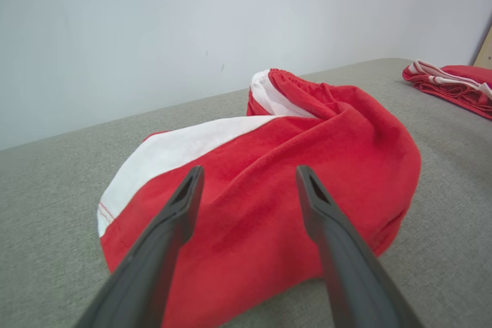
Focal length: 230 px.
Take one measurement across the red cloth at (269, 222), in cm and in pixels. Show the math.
Physical span ≈ 11.9 cm
Opposite edges: (224, 119), (296, 283)
Apparent span = √((296 - 224)² + (283 - 119)²) = 179 px
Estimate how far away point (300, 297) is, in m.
0.133
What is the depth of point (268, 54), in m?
0.549
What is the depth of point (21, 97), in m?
0.381
